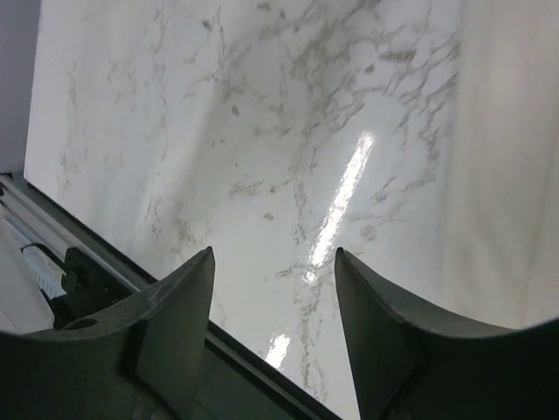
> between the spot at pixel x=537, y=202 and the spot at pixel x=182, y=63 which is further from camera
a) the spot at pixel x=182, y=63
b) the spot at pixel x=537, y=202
a
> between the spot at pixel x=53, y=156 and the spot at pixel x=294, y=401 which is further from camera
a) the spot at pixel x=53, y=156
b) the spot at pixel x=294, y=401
a
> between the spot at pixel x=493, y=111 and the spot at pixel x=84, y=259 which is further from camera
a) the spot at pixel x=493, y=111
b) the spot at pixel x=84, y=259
b
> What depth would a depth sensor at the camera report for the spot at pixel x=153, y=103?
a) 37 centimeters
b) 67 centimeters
a
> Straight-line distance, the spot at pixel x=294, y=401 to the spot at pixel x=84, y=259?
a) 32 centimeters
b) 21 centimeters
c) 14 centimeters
a
